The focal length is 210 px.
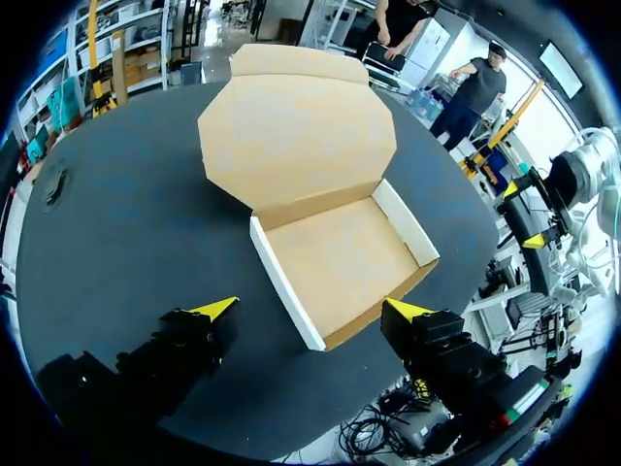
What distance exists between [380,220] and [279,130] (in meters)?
0.186

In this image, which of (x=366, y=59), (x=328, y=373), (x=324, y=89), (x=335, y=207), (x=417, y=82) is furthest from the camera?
(x=417, y=82)

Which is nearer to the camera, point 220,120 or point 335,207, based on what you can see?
point 220,120

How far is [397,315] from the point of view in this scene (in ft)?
0.262

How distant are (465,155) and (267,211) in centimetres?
403.8

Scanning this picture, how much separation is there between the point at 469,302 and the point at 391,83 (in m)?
1.548

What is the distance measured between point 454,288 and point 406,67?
13.716ft

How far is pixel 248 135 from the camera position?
6.57 inches

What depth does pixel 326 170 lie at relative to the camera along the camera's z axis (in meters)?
0.224

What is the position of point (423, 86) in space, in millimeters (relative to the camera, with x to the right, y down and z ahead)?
(2368, -3002, 3116)

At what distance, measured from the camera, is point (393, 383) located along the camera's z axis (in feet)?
0.582

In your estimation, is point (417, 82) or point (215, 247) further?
point (417, 82)

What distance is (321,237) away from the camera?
0.797 feet

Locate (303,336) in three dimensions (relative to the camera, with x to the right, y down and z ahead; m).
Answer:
(-0.009, 0.105, 0.178)

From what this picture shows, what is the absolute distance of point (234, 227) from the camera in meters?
0.219

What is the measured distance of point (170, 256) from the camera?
0.591ft

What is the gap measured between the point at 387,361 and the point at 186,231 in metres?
0.275

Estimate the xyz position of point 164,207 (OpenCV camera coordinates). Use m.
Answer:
(-0.180, -0.025, 0.203)

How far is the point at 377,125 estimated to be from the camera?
0.247 meters

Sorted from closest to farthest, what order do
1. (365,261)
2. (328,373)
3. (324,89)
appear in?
(328,373), (324,89), (365,261)

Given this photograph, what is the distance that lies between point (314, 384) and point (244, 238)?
0.174 meters

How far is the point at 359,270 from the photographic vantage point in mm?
236

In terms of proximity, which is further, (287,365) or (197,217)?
(197,217)
